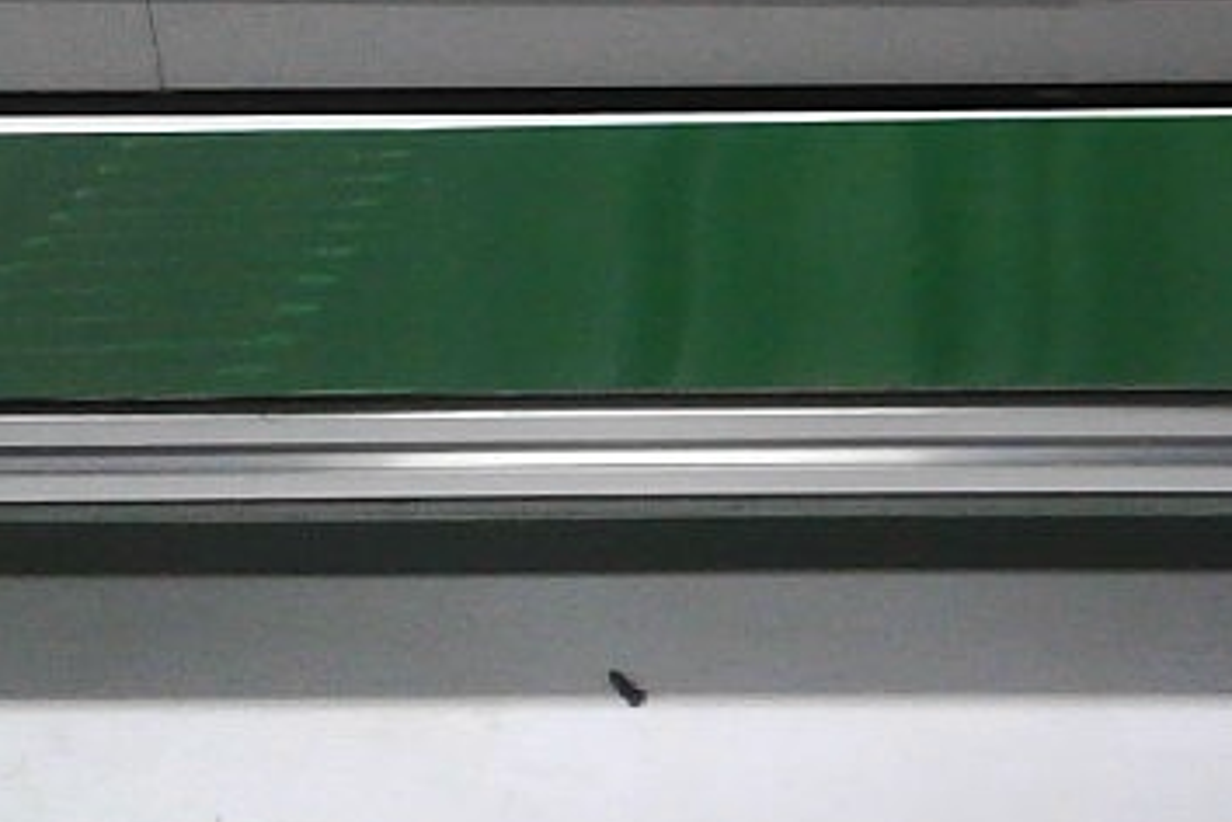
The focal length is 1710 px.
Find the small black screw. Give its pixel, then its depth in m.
(635, 694), 0.361 m
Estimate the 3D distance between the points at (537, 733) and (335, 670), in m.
0.051
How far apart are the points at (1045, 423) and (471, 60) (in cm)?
41.1
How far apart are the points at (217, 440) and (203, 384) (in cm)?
1.2
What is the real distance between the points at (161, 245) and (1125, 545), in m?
0.240
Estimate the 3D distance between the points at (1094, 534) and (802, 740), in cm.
9.9
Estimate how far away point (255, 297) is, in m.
0.383
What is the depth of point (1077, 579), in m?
0.395
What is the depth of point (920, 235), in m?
0.407
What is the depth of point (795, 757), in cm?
34.6
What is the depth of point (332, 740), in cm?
35.0
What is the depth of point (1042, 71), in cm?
68.6
